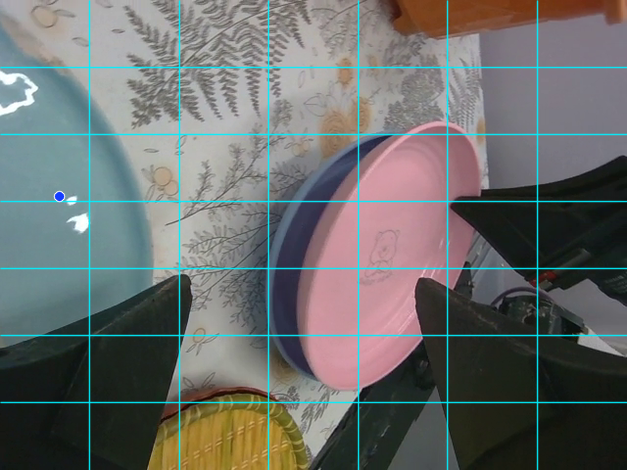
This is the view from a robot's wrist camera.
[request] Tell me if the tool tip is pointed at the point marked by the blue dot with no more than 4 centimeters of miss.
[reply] Nope.
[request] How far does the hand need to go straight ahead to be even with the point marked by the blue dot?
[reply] 2.4 centimeters.
